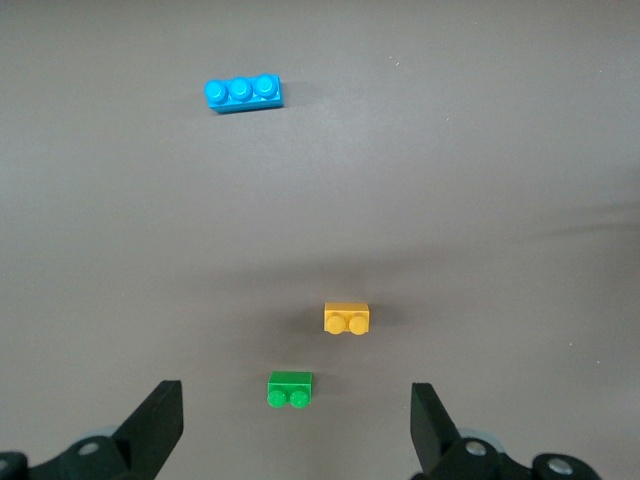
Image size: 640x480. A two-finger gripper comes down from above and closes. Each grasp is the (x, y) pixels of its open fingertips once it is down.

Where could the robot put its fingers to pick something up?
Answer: [[285, 360], [298, 409]]

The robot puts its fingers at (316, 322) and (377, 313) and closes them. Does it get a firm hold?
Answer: Yes

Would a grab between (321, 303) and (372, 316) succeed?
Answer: Yes

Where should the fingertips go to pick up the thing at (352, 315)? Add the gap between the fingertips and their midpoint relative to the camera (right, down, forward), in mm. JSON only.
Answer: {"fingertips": [[333, 340], [356, 292]], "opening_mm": 80, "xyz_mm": [31, 104, 556]}

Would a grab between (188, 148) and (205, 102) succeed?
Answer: No

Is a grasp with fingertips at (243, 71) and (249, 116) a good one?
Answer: Yes

